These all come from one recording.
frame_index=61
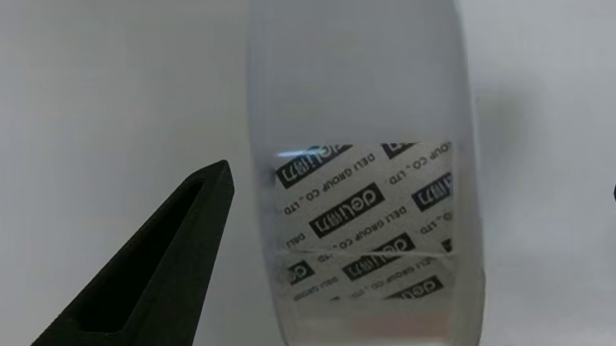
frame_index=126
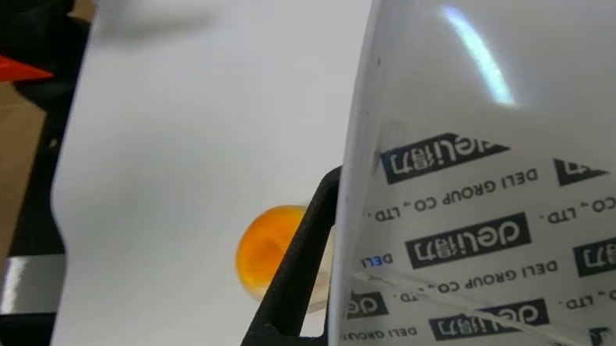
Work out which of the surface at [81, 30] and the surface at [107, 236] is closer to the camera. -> surface at [107, 236]
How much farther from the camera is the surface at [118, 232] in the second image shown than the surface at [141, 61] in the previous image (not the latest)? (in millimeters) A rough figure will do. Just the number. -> 151
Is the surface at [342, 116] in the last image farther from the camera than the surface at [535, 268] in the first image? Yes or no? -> yes
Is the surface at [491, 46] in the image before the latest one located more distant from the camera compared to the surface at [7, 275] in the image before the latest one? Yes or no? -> no
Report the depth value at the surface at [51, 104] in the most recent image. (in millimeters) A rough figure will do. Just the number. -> 434
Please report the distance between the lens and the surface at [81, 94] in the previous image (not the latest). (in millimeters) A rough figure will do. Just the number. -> 209
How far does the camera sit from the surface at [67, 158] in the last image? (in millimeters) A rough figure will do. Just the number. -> 392
